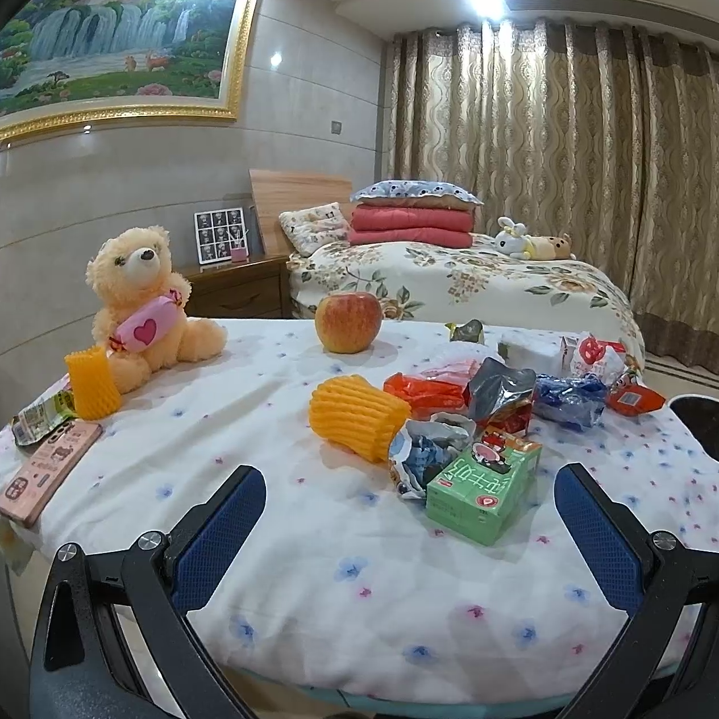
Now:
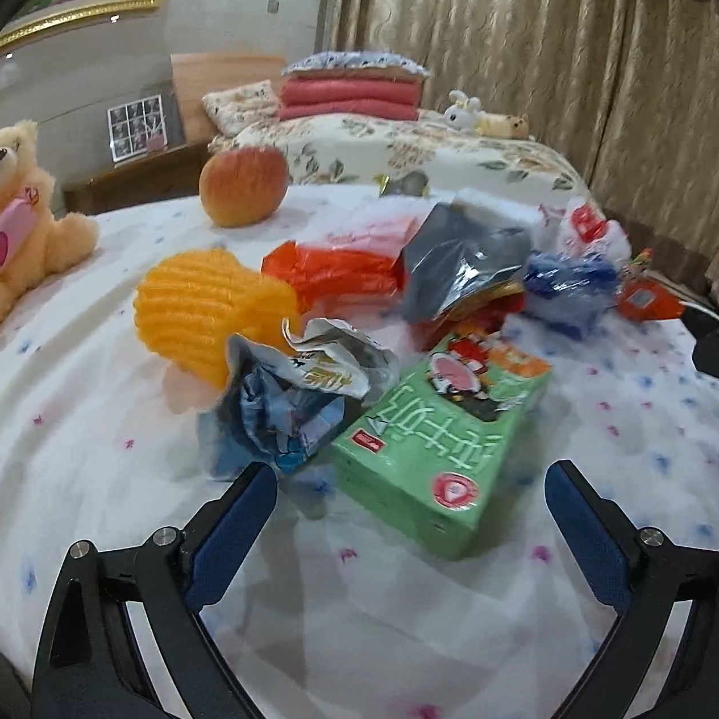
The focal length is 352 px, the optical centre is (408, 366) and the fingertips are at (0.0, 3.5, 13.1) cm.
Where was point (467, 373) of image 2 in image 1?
[493, 452]
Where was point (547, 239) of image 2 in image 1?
[565, 364]
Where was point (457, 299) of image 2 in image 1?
[497, 409]
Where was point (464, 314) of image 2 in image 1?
[503, 418]
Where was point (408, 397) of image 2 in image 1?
[462, 464]
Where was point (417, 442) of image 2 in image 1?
[468, 483]
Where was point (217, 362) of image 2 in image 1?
[371, 442]
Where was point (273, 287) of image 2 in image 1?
[402, 403]
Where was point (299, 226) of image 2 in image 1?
[391, 357]
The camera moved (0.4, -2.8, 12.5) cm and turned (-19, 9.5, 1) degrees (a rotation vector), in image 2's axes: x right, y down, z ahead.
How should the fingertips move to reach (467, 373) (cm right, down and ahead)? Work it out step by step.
Same point in image 1: (493, 452)
Lens distortion: too large to triangulate
Estimated depth ≈ 12.7 cm
Right of the camera = (x − centre x) × depth / focal length = (467 − 408) × 12.7 / 352 = 2.1 cm
Down from the camera = (y − centre y) × depth / focal length = (373 − 366) × 12.7 / 352 = 0.3 cm
From the fingertips = (right, down, depth) − fingertips = (2.1, 0.3, 12.7) − (0.0, 3.5, 13.1) = (2.1, -3.2, -0.4) cm
Between the fingers? no
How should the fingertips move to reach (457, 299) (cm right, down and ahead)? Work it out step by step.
Same point in image 1: (497, 409)
Lens distortion: too large to triangulate
Estimated depth ≈ 12.7 cm
Right of the camera = (x − centre x) × depth / focal length = (457 − 408) × 12.7 / 352 = 1.8 cm
Down from the camera = (y − centre y) × depth / focal length = (299 − 366) × 12.7 / 352 = -2.4 cm
From the fingertips = (right, down, depth) − fingertips = (1.8, -2.4, 12.7) − (0.0, 3.5, 13.1) = (1.8, -5.9, -0.4) cm
Between the fingers? no
